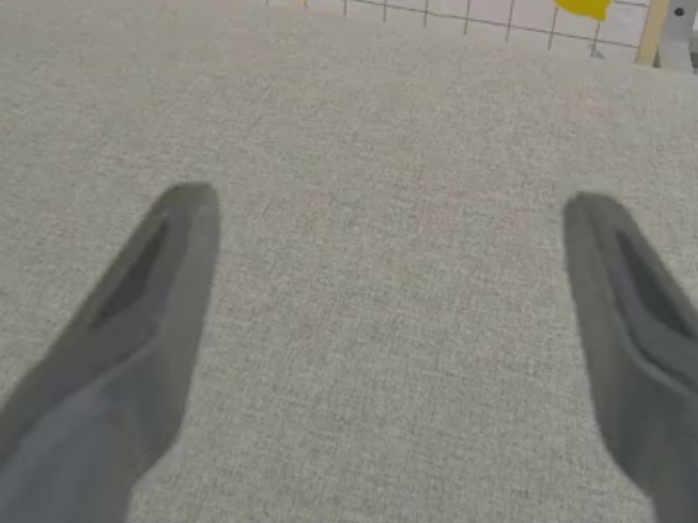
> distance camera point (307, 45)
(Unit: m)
0.454 m or so.
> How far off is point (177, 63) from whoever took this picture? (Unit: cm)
Roughly 42.7 cm from the viewpoint.
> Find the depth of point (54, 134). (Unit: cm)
Estimated at 37.3 cm.
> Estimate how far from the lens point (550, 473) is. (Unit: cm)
The camera is 26.6 cm from point (550, 473).
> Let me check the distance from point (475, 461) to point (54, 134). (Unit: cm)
My estimate is 22.3 cm.
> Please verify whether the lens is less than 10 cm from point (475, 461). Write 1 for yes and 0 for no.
0
